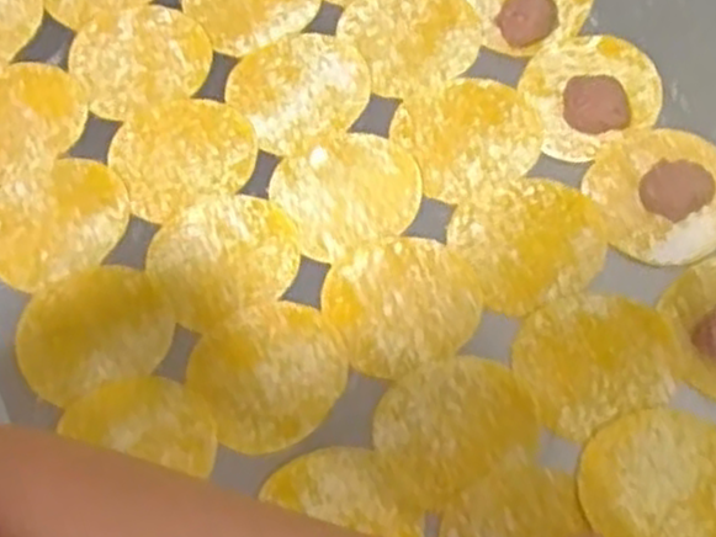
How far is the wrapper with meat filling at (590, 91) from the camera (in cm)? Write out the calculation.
Opposite edges: (537, 118), (656, 69)
Physical size: about 7.8 cm
Size in the image = sqrt((656 - 537)^2 + (118 - 69)^2) = 129 px
Focal length: about 930 px
Depth = focal length * physical size / size in the image = 930 * 7.8 / 129 = 56.2 cm
